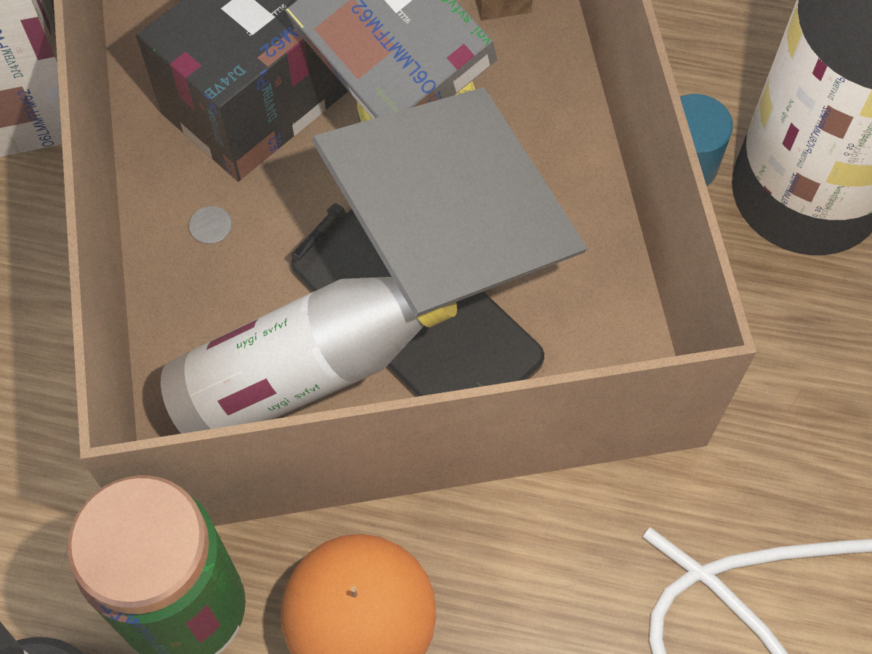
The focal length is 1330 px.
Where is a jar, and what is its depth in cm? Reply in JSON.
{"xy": [156, 567], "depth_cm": 55.0}
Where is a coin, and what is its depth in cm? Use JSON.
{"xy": [210, 225], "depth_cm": 75.3}
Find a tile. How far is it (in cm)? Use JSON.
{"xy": [448, 198], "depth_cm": 64.5}
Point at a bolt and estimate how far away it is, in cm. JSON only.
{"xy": [320, 230], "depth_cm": 73.3}
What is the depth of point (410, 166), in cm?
64.6
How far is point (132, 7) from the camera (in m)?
0.822
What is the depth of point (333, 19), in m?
0.690
